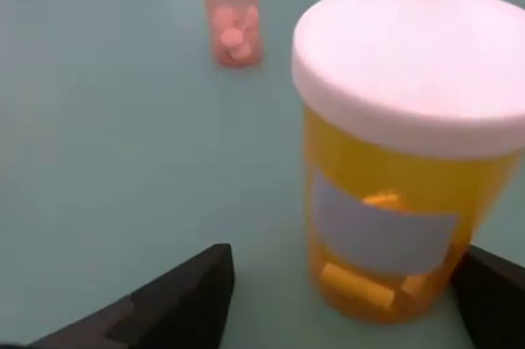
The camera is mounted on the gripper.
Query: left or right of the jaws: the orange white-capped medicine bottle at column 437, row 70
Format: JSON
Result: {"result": "right"}
